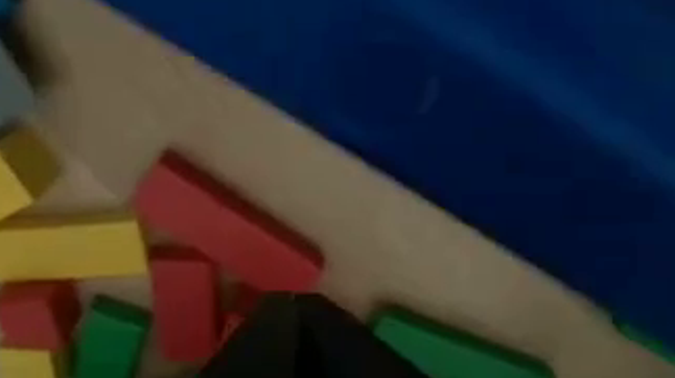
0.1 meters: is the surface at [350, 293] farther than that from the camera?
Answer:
Yes.
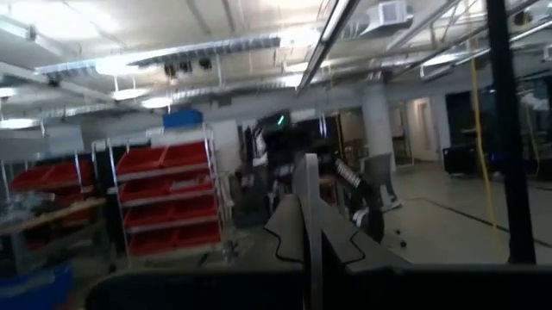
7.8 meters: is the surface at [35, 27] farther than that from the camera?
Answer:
No.
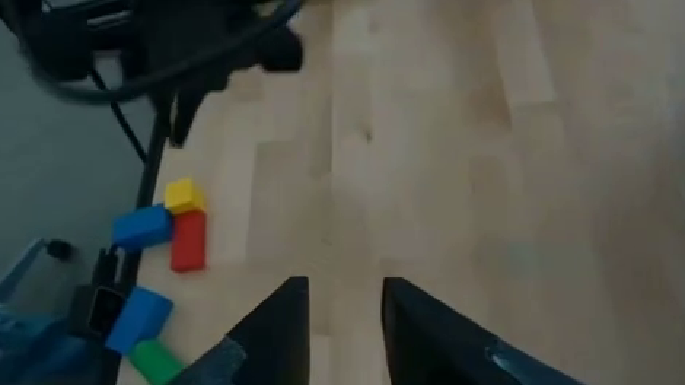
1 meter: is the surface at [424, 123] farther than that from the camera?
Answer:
No.
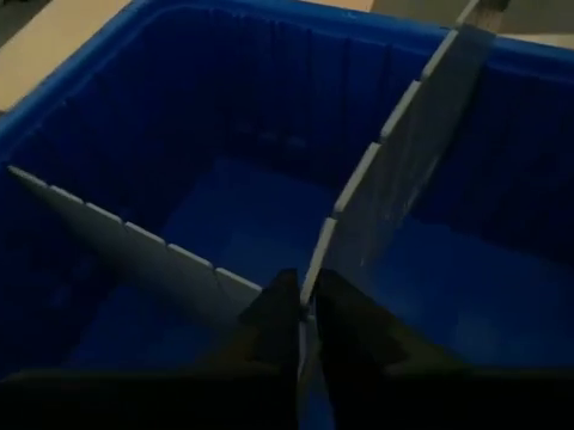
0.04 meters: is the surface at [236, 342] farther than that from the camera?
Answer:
Yes.
